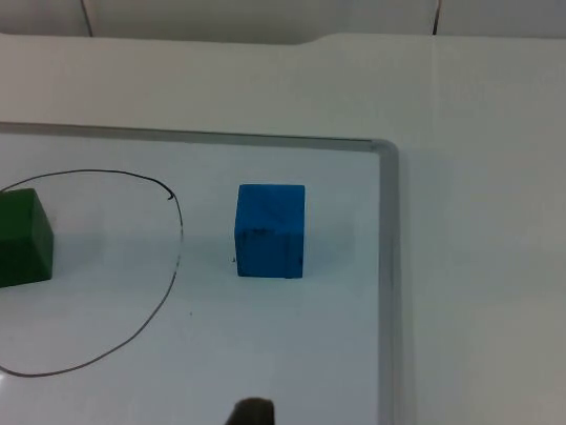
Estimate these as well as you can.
Which way do you tap the green cube @ (9, 234), left or right in this view, to open the gap between it and the blue cube @ (271, 209)?
=> left
Sweeping a sheet leftward across the whole view, which ends up covered first: the green cube @ (9, 234) or the blue cube @ (271, 209)?
=> the blue cube
